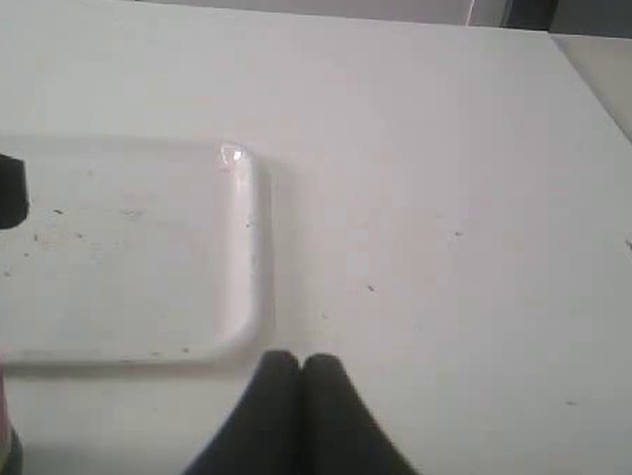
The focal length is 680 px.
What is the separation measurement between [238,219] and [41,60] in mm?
271

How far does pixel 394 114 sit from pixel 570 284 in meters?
0.207

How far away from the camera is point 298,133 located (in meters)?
0.503

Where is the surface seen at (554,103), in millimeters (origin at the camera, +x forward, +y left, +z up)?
(580, -200, 112)

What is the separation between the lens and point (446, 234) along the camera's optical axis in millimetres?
420

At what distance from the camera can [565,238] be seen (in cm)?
42.7

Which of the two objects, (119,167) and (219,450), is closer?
(219,450)

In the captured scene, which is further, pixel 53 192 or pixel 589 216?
pixel 589 216

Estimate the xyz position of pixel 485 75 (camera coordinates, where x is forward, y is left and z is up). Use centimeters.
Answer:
(61.4, -15.0, 14.4)

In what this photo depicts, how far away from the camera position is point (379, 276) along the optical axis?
383 mm

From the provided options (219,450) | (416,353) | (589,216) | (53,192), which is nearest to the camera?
(219,450)

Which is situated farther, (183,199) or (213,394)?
(183,199)

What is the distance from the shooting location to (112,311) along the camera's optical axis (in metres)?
0.342

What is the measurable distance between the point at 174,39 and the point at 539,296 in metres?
0.405

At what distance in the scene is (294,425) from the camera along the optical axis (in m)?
0.092

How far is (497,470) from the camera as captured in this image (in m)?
0.293

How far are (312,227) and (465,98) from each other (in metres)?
0.233

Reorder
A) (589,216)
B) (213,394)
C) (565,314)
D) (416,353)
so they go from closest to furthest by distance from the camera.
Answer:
(213,394) < (416,353) < (565,314) < (589,216)

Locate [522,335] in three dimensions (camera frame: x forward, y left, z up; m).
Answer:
(0.357, -0.106, -0.050)

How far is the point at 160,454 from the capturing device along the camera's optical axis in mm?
282

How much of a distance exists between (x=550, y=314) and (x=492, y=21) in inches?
35.80

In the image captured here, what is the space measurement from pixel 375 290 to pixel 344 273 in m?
0.020

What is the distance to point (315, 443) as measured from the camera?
89 millimetres
